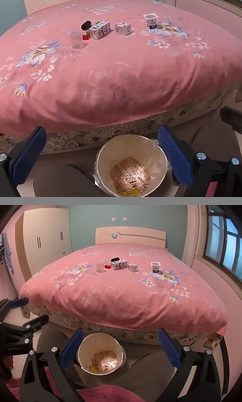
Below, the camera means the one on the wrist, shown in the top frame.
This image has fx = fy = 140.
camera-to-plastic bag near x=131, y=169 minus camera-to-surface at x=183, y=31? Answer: Roughly 9.2 centimeters
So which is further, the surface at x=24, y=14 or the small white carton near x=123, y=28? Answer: The surface at x=24, y=14
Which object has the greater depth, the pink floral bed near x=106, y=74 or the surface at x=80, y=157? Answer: The surface at x=80, y=157
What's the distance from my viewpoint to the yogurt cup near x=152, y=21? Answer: Roughly 56.5 centimeters
